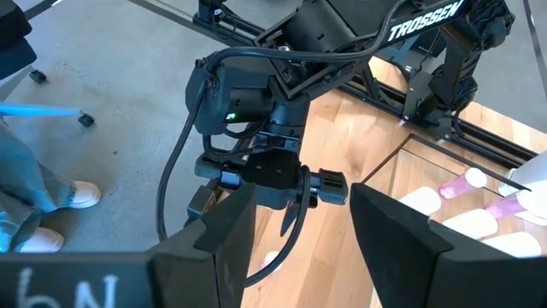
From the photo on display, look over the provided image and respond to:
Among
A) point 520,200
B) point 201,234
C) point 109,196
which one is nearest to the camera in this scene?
point 201,234

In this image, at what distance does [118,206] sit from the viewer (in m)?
1.236

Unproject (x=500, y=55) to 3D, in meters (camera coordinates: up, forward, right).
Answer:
(0.849, 2.390, 1.993)

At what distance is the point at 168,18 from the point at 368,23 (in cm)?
204.8

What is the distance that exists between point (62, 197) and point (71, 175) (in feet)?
0.700

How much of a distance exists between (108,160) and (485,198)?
1448mm

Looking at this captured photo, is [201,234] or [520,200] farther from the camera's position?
[520,200]

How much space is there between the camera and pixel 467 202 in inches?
16.72

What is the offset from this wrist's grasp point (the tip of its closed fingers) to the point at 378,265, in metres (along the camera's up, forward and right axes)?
(-0.016, -0.025, 0.022)

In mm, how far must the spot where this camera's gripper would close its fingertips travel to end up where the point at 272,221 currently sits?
404

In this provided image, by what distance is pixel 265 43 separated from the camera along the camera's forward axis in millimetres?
273

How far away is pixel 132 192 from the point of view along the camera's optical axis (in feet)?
4.202

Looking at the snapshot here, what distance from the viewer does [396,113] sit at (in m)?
0.682

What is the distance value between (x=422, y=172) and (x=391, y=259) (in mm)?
415

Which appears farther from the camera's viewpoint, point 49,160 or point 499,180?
point 49,160

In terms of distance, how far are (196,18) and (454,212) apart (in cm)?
70.2

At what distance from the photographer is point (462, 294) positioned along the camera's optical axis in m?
0.052

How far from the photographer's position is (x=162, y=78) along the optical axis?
165.3 centimetres

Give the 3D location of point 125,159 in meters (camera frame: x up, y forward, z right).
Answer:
(-0.033, 1.354, -0.718)

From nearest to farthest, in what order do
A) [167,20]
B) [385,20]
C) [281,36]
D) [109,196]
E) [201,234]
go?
[201,234], [385,20], [281,36], [109,196], [167,20]

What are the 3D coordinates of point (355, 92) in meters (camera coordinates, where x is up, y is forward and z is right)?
(0.149, 0.690, 0.208)

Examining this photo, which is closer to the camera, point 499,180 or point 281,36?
point 281,36

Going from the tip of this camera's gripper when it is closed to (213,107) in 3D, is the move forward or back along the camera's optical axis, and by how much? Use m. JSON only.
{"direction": "forward", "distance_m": 0.140}

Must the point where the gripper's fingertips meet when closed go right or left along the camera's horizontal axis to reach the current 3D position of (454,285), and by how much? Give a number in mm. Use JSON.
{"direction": "right", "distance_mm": 25}

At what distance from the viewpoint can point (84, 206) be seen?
119.0 centimetres

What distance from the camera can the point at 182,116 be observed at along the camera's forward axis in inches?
60.56

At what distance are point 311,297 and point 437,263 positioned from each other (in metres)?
0.444
